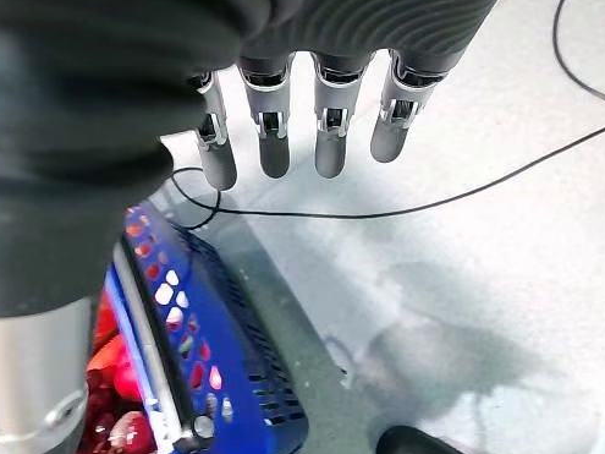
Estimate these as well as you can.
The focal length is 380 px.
between pixel column 160, row 405 and pixel column 490, row 156 which is further from camera
a. pixel column 160, row 405
b. pixel column 490, row 156
Answer: b
between pixel column 230, row 48 and pixel column 553, row 141 which is further from camera
a. pixel column 230, row 48
b. pixel column 553, row 141
Answer: b
between pixel column 95, row 394 and pixel column 0, row 180 which is further from camera
a. pixel column 95, row 394
b. pixel column 0, row 180
Answer: a
What's the z-distance of pixel column 549, row 167 from the camera?
a. 41 inches
b. 22 inches
Answer: b
How far is pixel column 553, row 141 to pixel column 160, row 405?
a. 35 inches
b. 11 inches
c. 16 inches
d. 24 inches
Answer: d
What is the true 3D distance from pixel column 549, row 167 to pixel column 95, row 394?
a. 24 inches
b. 43 inches
Answer: a
